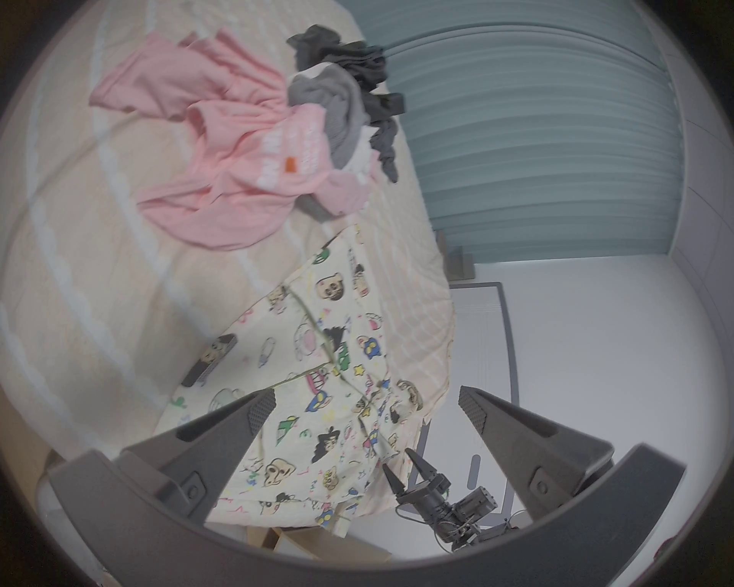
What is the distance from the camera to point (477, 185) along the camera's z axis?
1.178m

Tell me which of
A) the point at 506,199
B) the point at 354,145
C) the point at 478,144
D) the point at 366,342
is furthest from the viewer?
the point at 506,199

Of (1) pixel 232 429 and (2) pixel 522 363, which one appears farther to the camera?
(2) pixel 522 363

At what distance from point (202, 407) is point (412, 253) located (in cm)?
75.6

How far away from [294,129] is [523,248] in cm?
186.4

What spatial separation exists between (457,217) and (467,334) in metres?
0.928

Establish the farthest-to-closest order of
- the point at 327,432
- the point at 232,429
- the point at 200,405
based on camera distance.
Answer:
the point at 327,432, the point at 200,405, the point at 232,429

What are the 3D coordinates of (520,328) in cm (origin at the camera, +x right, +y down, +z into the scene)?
(94.9, 21.3, 101.1)

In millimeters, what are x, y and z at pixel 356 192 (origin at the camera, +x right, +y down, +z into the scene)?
(-15, -158, 287)

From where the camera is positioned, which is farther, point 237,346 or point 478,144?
point 478,144

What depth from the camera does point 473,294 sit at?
1.359m

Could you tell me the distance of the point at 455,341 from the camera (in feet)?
3.695

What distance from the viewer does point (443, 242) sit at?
161.1 cm

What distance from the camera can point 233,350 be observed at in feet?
0.554

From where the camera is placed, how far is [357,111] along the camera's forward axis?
0.221 meters

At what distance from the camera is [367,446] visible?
0.346 metres

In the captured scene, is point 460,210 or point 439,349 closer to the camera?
point 439,349

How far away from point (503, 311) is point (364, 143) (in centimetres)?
131.2

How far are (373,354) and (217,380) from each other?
30.0 cm

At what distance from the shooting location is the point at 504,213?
126.2cm

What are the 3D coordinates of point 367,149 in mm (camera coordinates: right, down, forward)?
(4, -240, 286)

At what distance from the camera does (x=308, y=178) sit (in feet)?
0.625

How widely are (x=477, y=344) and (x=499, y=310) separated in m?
0.320
